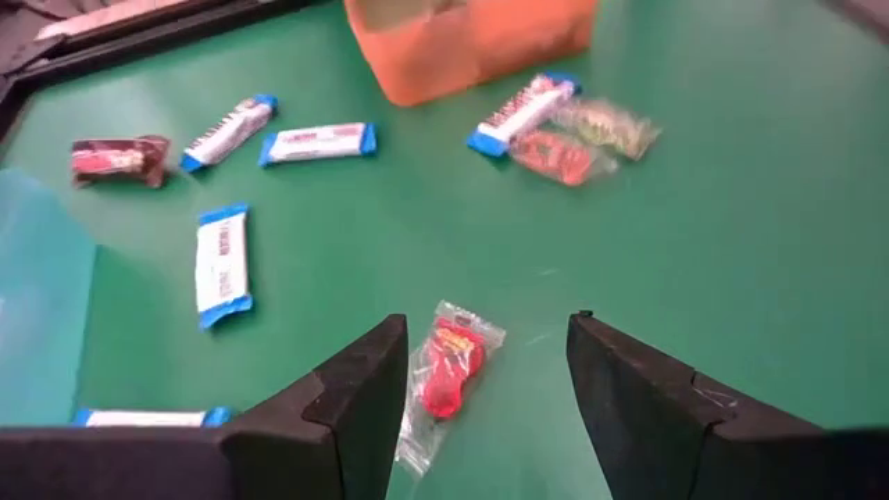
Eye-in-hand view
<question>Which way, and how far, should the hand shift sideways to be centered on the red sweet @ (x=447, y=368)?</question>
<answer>Left 11 mm.</answer>
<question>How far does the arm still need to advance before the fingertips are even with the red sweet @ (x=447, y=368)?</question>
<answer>89 mm.</answer>
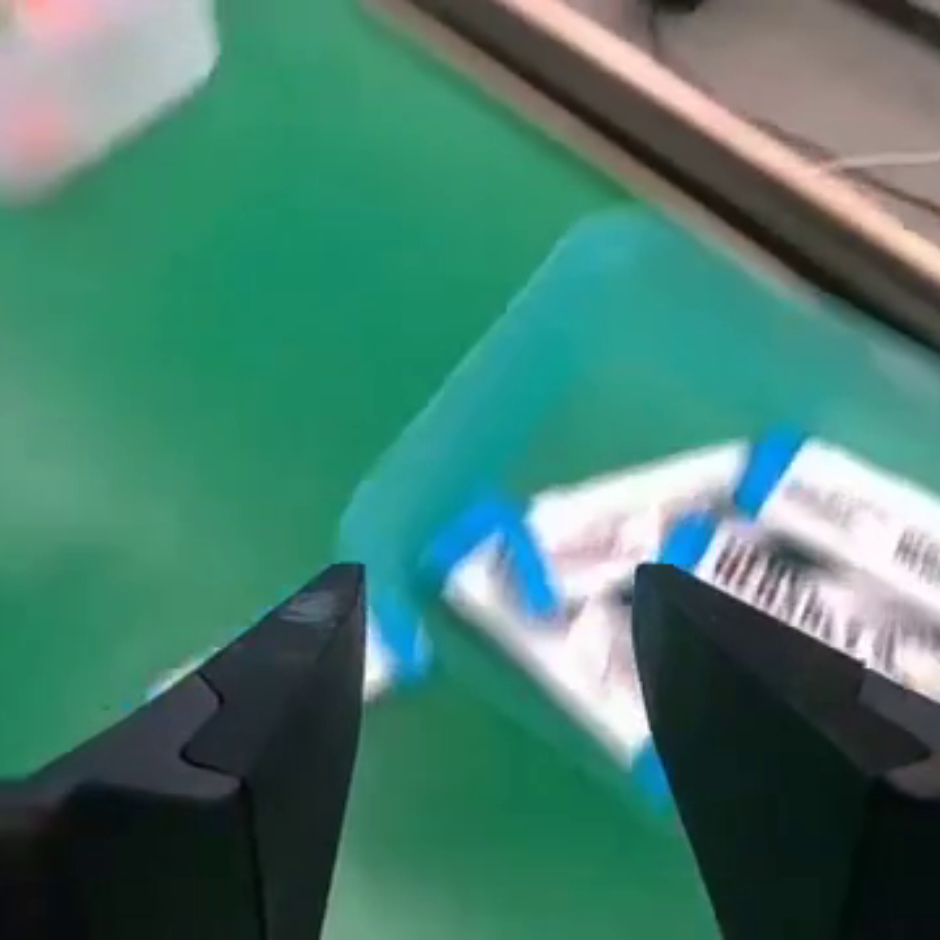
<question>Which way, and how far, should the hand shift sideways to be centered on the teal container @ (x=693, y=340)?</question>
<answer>Right 65 mm.</answer>
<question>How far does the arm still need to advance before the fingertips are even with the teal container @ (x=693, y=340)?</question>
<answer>158 mm.</answer>
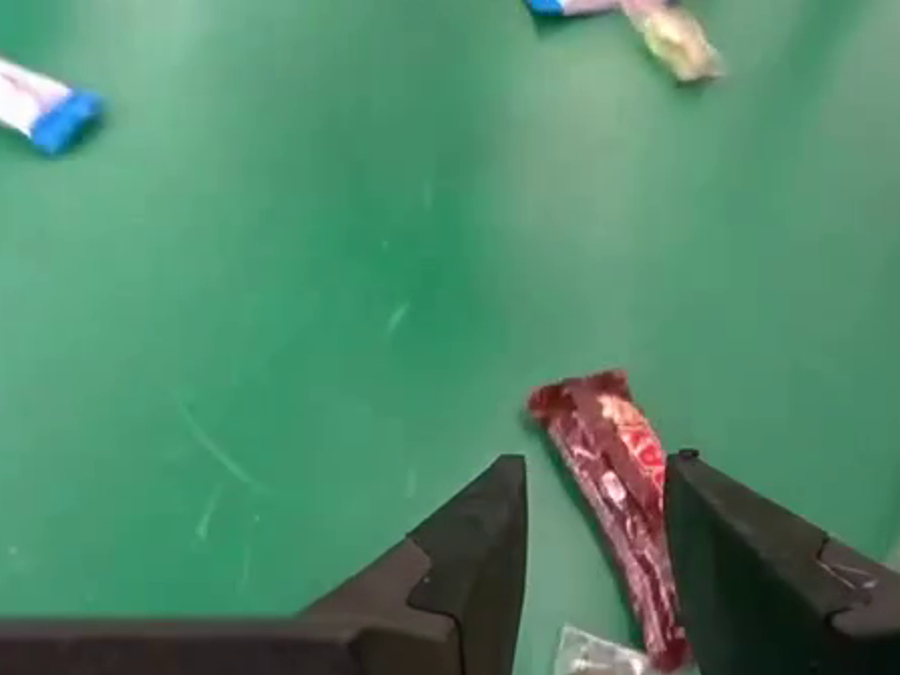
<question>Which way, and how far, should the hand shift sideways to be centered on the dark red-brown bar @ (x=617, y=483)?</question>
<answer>Right 15 mm.</answer>
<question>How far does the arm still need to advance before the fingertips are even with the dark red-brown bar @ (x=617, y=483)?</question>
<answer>88 mm.</answer>
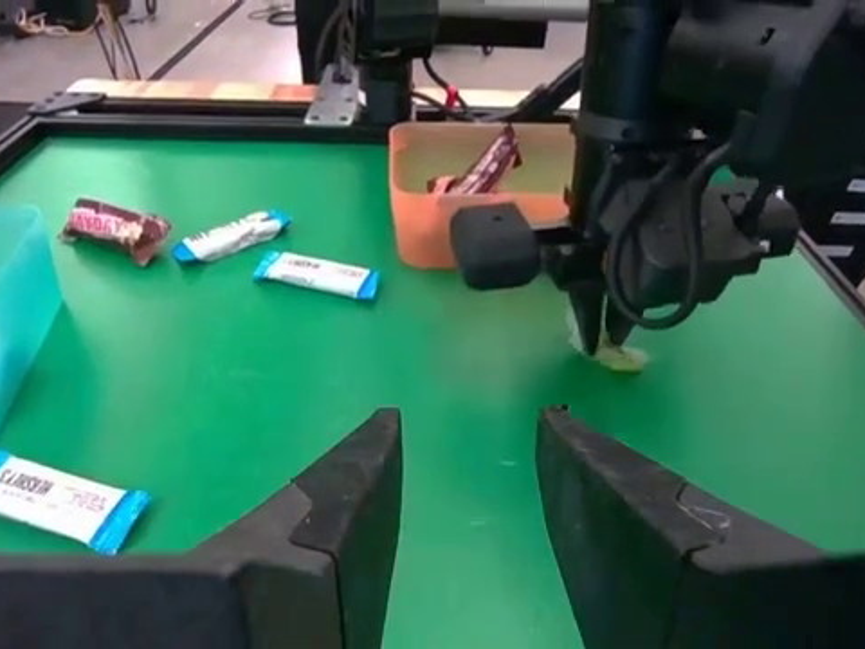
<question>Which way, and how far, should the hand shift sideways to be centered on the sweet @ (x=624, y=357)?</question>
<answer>Right 119 mm.</answer>
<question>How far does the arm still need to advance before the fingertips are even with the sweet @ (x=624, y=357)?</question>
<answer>242 mm.</answer>
